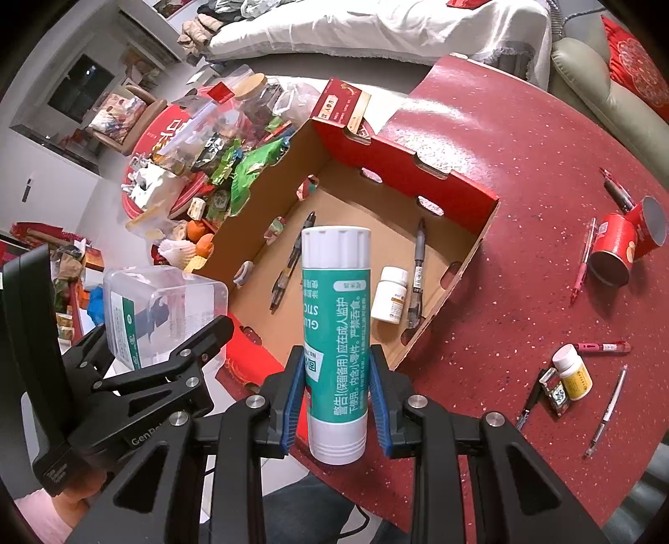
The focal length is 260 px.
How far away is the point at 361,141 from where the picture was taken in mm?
263

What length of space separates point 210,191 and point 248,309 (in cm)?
37.7

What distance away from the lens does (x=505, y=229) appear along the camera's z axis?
264mm

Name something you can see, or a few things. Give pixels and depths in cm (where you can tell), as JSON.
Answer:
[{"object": "small white bottle", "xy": [391, 295], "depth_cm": 26.2}, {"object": "red can", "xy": [623, 247]}, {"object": "cardboard box", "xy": [380, 209], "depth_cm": 31.6}, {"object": "red speckled table", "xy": [502, 138], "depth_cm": 28.1}, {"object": "glue stick", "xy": [337, 335], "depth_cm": 9.8}, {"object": "yellow-labelled bottle", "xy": [573, 377]}]

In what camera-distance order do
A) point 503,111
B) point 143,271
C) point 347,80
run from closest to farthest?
point 143,271
point 503,111
point 347,80

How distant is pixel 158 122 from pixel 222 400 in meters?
1.478

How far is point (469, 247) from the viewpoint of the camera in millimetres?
274

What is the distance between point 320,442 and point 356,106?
2.347ft

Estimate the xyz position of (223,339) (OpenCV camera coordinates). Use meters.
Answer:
(-0.074, 0.035, 0.154)

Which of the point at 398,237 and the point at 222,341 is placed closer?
the point at 222,341

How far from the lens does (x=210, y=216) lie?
2.008ft

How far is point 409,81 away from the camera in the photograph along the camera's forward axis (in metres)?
0.912

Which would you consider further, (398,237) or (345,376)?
(398,237)

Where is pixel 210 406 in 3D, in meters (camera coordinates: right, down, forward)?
(-0.061, 0.058, 0.103)

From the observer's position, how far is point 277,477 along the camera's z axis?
857 millimetres

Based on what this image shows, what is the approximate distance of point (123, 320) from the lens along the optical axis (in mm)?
117

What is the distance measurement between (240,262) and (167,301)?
0.732 ft

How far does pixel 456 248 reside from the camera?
0.278 metres
